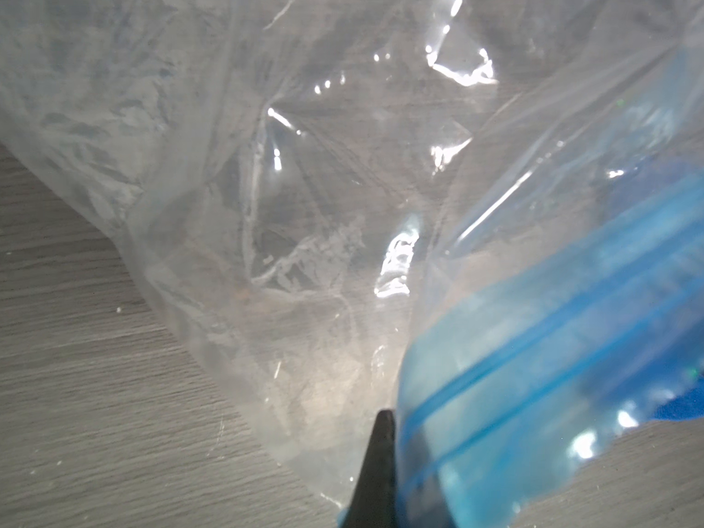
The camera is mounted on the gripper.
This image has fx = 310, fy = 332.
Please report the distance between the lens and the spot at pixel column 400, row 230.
About 170 mm
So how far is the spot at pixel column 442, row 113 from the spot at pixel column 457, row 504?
About 174 mm
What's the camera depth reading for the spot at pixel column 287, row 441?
About 184 mm
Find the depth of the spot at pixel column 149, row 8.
About 154 mm
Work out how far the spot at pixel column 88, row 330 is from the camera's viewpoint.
About 168 mm
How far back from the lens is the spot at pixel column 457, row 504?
About 125 mm
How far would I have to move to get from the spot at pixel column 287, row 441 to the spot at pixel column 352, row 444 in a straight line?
About 37 mm
